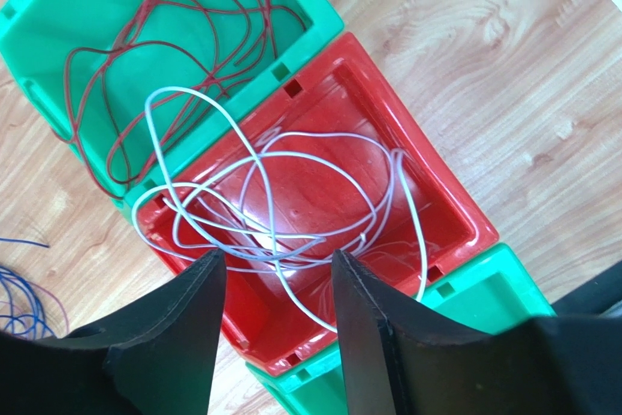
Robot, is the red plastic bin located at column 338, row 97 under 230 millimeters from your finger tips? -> yes
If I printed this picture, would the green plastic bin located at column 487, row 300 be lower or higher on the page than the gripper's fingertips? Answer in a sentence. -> In the picture, the green plastic bin located at column 487, row 300 appears lower than the gripper's fingertips.
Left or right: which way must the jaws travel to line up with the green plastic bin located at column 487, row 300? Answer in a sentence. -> The side of the gripper that the green plastic bin located at column 487, row 300 is on is the right.
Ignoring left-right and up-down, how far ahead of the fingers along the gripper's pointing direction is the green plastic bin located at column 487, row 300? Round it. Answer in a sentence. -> In the gripper's forward direction, the gap from the tips to the green plastic bin located at column 487, row 300 measures 0.04 meters.
